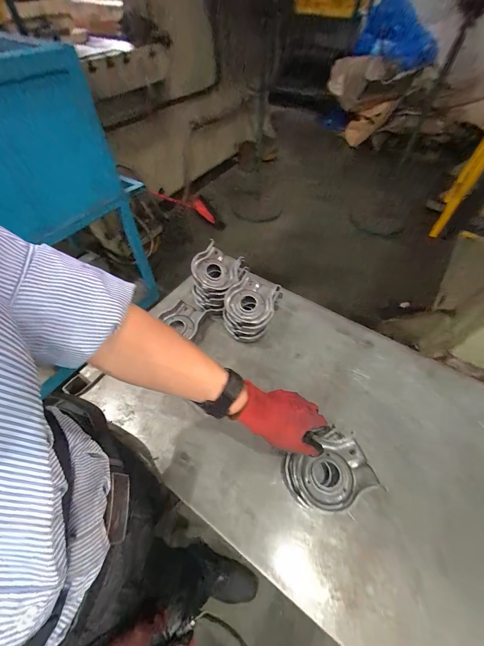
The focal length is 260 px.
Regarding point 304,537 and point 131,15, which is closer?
point 304,537

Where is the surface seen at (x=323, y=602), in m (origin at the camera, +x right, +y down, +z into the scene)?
(0.109, 0.374, 0.354)

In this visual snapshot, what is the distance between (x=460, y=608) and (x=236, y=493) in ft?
1.089

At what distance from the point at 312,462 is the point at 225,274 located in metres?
0.431

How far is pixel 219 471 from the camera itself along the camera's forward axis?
448 millimetres

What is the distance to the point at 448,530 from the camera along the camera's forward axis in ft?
1.335

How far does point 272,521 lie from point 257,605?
0.897 metres

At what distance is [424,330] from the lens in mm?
1115

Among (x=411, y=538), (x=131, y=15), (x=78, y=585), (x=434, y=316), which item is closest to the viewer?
(x=78, y=585)

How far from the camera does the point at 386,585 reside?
0.370 meters

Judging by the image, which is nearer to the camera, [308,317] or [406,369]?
[406,369]

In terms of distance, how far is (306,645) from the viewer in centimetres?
86.1

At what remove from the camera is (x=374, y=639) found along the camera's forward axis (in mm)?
335

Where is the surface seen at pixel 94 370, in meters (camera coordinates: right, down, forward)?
(-0.323, 0.104, 0.576)

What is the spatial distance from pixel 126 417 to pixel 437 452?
565mm

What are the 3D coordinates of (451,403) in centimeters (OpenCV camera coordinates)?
(39.8, 15.3, 50.1)

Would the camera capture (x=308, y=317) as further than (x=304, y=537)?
Yes

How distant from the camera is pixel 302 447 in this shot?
14.81 inches

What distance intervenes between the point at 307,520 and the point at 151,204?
2.145 metres

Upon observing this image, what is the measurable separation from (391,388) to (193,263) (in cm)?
49.6

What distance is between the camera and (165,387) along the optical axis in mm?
318

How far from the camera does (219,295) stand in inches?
23.80

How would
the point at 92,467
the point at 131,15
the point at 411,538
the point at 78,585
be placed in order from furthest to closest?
the point at 131,15 → the point at 411,538 → the point at 92,467 → the point at 78,585
